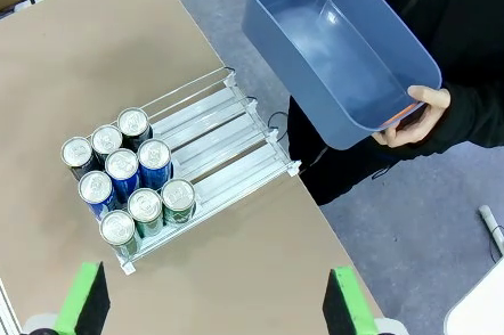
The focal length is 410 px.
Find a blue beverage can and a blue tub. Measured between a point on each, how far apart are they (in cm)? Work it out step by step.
Blue beverage can: at (155, 155), depth ≈ 63.0 cm
Blue tub: at (342, 52), depth ≈ 62.8 cm
Difference across the image ≈ 34.4 cm
Depth difference = 63.0 - 62.8 = 0.2 cm
Straight-line distance = √(difference across the image² + depth difference²) = √(34.4² + 0.2²) = 34.4 cm
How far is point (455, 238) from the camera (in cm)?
174.5
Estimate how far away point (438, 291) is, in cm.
164.8
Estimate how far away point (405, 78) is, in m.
0.59
